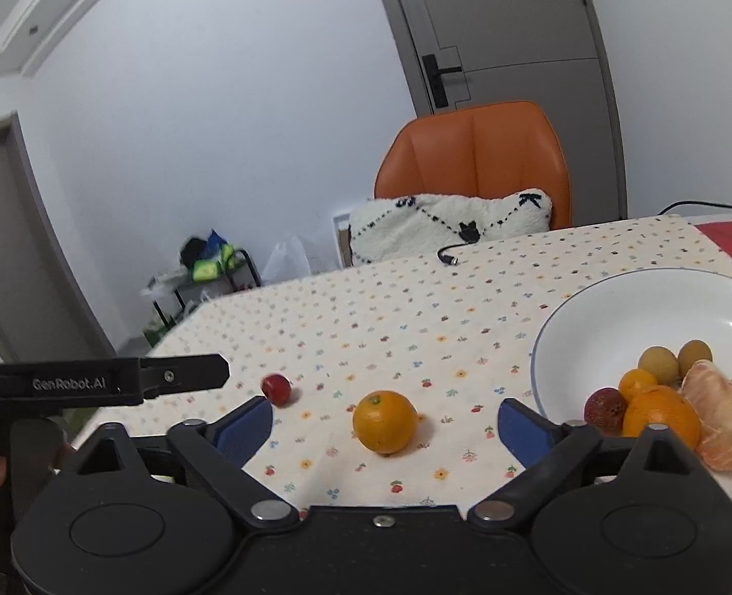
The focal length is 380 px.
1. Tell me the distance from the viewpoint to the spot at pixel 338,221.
The estimated depth of the spot at pixel 338,221 from the camera is 178 centimetres.
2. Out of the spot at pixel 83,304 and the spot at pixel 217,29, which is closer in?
Comparing the spot at pixel 83,304 and the spot at pixel 217,29, the smaller distance from the camera belongs to the spot at pixel 217,29.
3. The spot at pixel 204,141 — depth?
The range from the camera to the spot at pixel 204,141 is 172 centimetres.
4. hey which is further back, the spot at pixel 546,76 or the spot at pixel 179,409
Looking at the spot at pixel 546,76 and the spot at pixel 179,409, the one further back is the spot at pixel 546,76.
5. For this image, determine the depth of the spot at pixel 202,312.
The camera's distance to the spot at pixel 202,312 comes out to 55 centimetres.
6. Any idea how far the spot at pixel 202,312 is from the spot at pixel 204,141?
Taking depth into account, the spot at pixel 202,312 and the spot at pixel 204,141 are 154 centimetres apart.
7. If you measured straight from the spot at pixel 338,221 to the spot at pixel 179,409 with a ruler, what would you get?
The spot at pixel 179,409 lies at a distance from the spot at pixel 338,221 of about 152 centimetres.
